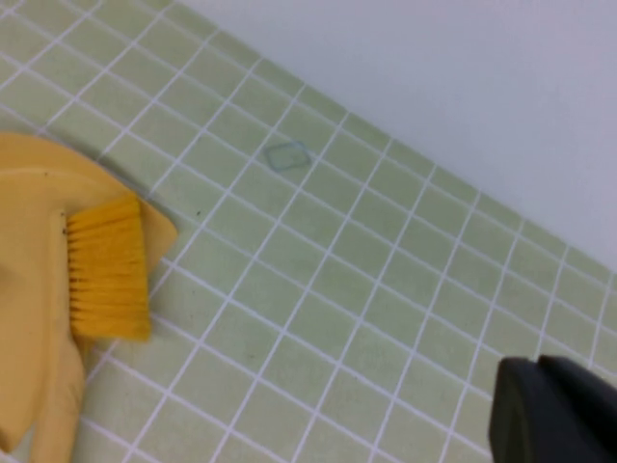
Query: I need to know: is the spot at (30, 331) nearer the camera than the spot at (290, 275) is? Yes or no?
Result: yes
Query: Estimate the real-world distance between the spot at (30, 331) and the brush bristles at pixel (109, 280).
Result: approx. 6.1 centimetres
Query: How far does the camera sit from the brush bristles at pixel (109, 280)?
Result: approx. 42.6 centimetres
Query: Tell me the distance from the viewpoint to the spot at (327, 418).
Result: approx. 42.7 centimetres
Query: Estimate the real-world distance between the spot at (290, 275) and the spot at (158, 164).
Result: approx. 14.2 centimetres
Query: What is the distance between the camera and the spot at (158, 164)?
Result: approx. 48.2 centimetres
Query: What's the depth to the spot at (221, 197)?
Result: approx. 48.6 centimetres
